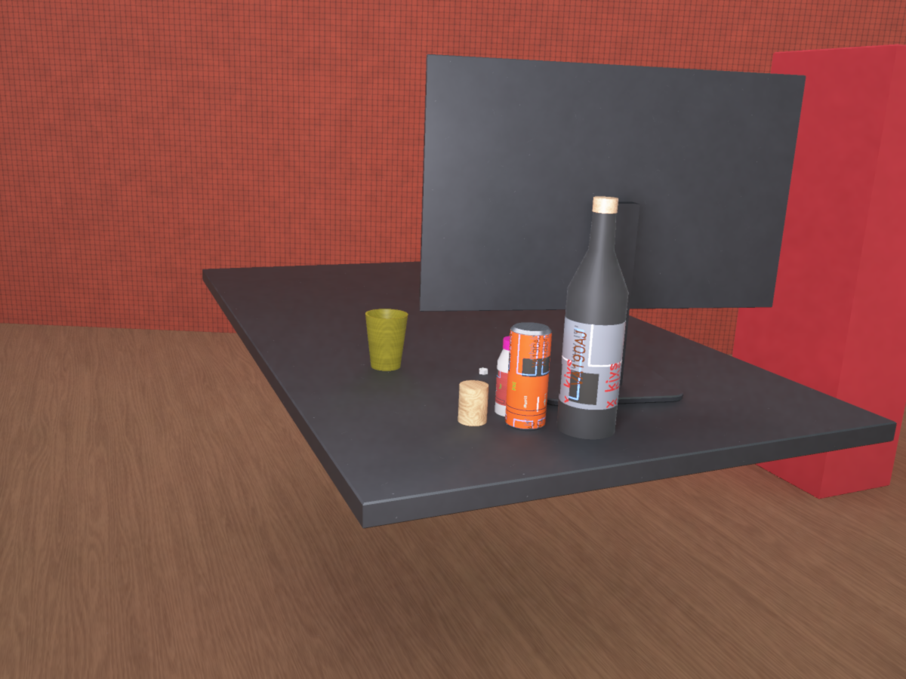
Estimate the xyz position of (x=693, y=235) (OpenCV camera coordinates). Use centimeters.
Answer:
(35.7, -15.5, 122.3)

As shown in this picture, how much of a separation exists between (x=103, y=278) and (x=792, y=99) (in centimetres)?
361.4

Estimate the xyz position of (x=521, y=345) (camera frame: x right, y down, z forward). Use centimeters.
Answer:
(8.6, 0.7, 103.6)

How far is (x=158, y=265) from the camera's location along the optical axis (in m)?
4.035

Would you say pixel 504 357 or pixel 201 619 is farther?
pixel 201 619

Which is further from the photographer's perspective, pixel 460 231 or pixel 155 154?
pixel 155 154

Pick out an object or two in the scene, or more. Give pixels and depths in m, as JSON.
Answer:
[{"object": "bottle", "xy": [593, 333], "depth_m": 1.013}, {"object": "cup", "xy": [386, 337], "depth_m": 1.269}]

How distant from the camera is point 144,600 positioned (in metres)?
1.891

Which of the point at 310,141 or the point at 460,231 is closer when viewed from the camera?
the point at 460,231

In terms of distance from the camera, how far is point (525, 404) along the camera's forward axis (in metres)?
1.054

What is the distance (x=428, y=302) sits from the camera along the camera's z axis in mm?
1165

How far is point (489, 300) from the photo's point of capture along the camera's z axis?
1.184m

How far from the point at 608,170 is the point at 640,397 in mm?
328

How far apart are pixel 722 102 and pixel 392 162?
2832 millimetres

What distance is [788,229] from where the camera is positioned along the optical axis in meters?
2.577

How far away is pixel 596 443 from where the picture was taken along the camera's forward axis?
103.7cm

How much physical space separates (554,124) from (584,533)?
56.43 inches

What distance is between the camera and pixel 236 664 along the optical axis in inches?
66.44
